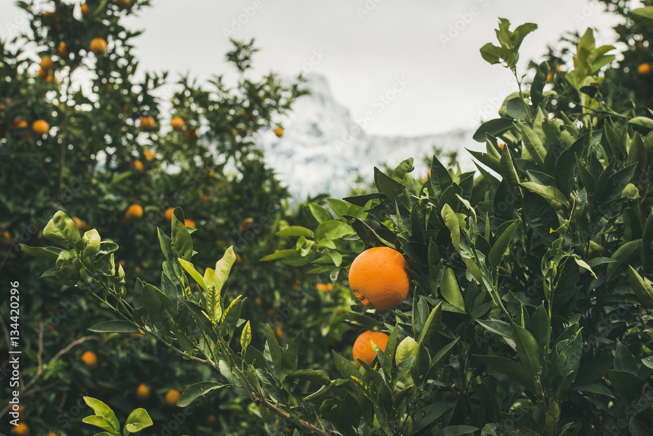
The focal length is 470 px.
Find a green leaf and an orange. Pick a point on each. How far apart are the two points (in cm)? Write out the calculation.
Green leaf: pixel (115, 327), depth ≈ 57.7 cm
Orange: pixel (379, 278), depth ≈ 57.1 cm
Offset across the image ≈ 33.3 cm
Depth offset = 57.7 - 57.1 = 0.6 cm
Distance = √(offset across the image² + depth offset²) = √(33.3² + 0.6²) = 33.3 cm
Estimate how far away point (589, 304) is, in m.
0.597
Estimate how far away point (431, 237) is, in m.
0.563
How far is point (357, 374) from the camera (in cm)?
51.3
